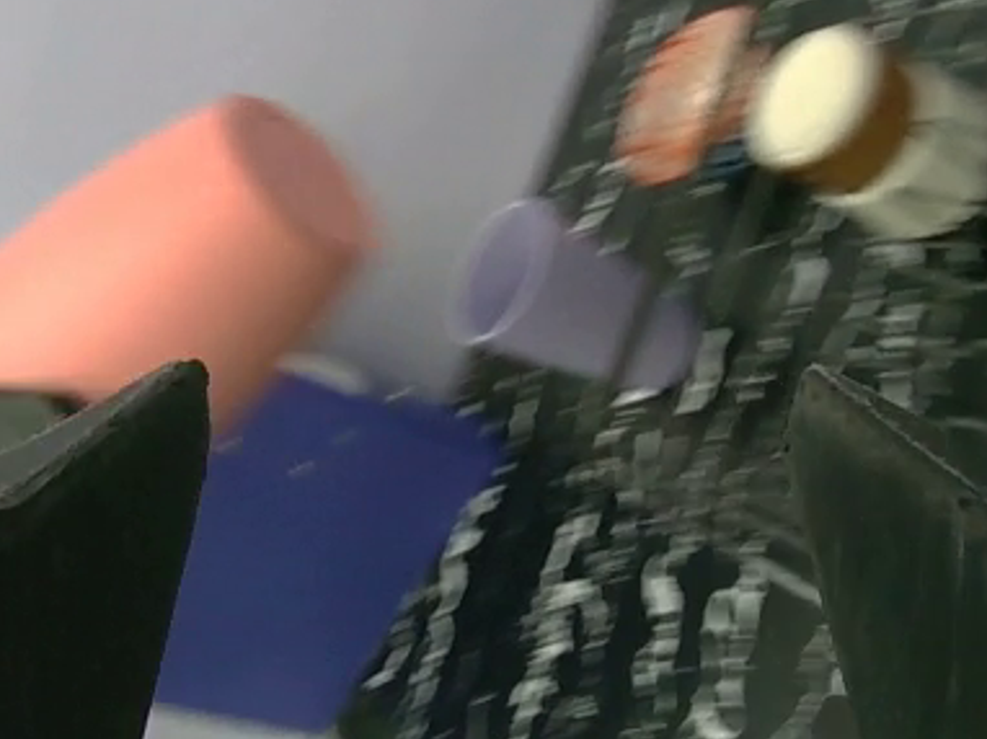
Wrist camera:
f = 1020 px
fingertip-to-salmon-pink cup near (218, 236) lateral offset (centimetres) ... 5.7 left
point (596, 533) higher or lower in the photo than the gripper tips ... lower
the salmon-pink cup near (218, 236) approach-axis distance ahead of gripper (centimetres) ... 5.9
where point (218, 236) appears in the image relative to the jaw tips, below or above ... above
